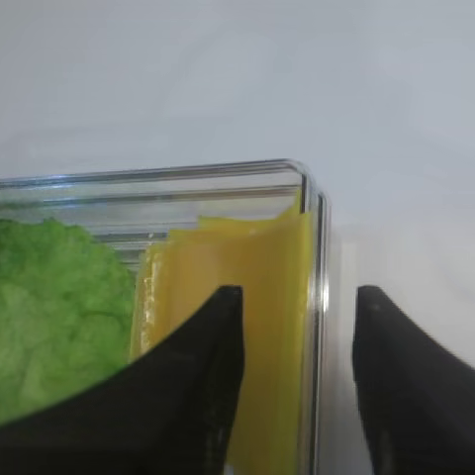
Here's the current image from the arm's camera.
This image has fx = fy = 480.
Q1. What lateral offset separates the cheese seen at (261, 297) from the gripper's fingertips (mm)? No need to be exact.
A1. 13 millimeters left.

Q2. In gripper-forward terms, how far away is the cheese seen at (261, 297) from the tips (mm)? No need to be exact.
A2. About 50 millimeters.

